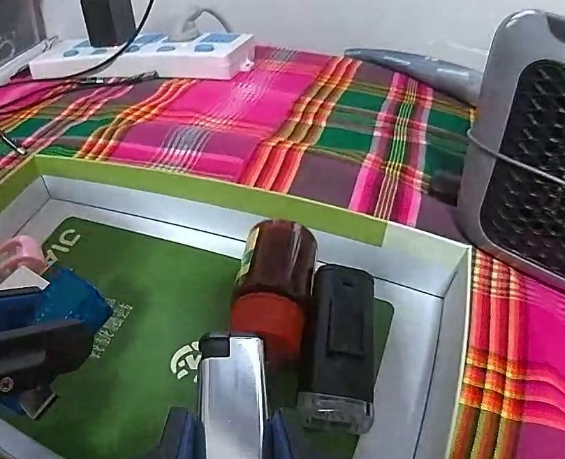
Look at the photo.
camera to the silver lighter seen at (232,444) distance pls
[cm] 10.9
camera to the surface at (2,388) distance pls
[cm] 9.2
camera to the surface at (162,116) distance pls
[cm] 32.5
